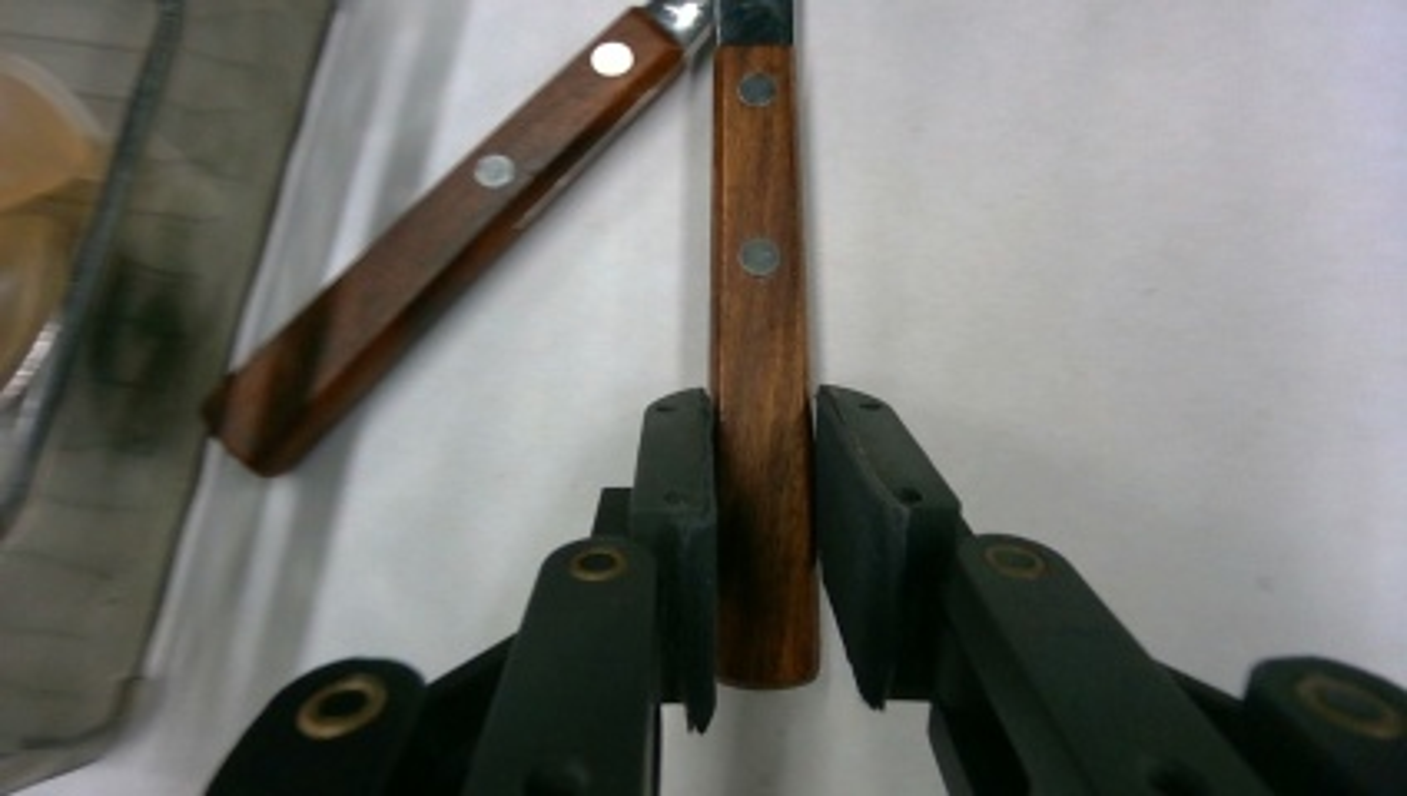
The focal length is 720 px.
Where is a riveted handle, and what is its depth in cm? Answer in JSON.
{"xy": [287, 396], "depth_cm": 11.3}
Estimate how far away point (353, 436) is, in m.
0.121
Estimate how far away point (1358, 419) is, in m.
0.108
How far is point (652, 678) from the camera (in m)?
0.054
